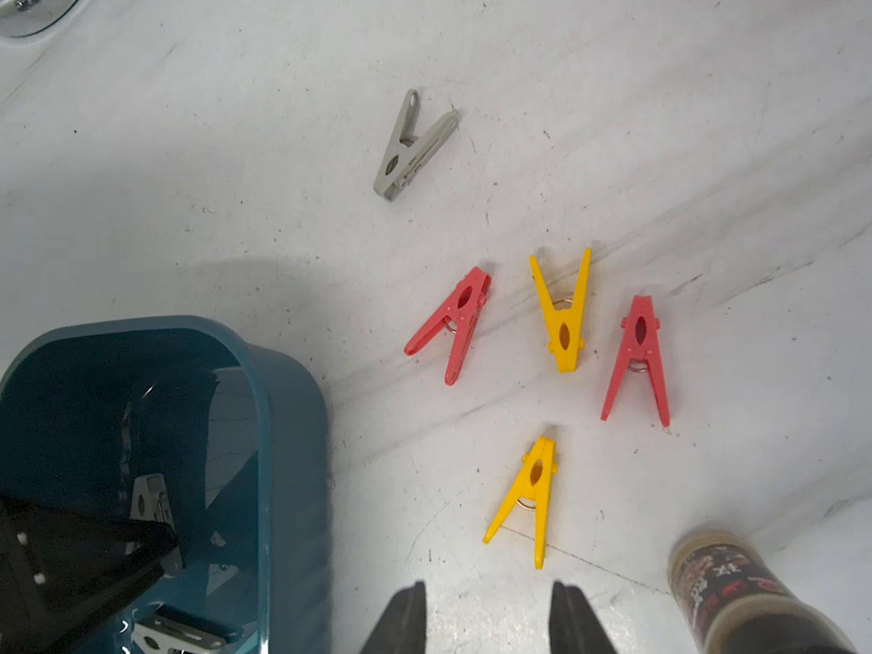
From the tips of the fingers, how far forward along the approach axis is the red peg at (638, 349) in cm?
12.4

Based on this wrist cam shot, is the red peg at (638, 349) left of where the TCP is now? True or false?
False

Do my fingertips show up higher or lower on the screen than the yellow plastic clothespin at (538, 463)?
Lower

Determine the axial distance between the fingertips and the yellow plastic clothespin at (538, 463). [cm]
11.1

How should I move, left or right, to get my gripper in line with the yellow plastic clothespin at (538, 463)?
right

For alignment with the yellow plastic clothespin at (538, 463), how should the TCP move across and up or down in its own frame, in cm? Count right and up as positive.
[2.1, -5.4]

